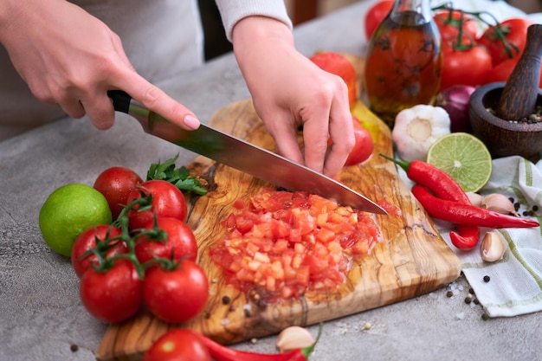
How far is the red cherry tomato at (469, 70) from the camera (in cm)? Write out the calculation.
Edge pixels: (442, 67), (492, 66)
Real span ≈ 5.1 cm
Span in pixels = sqrt((492 - 442)^2 + (67 - 66)^2) = 50 px
Focal length ≈ 580 px
Distance = focal length * real span / span in pixels = 580 * 5.1 / 50 = 59.2 cm
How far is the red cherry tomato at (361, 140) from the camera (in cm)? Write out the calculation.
Edge pixels: (353, 116), (346, 166)
Real span ≈ 4.4 cm
Span in pixels = sqrt((353 - 346)^2 + (166 - 116)^2) = 50 px
Distance = focal length * real span / span in pixels = 580 * 4.4 / 50 = 51.0 cm
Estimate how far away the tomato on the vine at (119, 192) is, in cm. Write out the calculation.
Edge pixels: (142, 180), (112, 219)
Real span ≈ 3.8 cm
Span in pixels = sqrt((142 - 112)^2 + (219 - 180)^2) = 49 px
Distance = focal length * real span / span in pixels = 580 * 3.8 / 49 = 45.0 cm
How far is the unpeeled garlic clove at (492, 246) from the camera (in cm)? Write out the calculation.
Edge pixels: (492, 230), (492, 262)
Real span ≈ 2.4 cm
Span in pixels = 262 - 230 = 32 px
Distance = focal length * real span / span in pixels = 580 * 2.4 / 32 = 43.5 cm
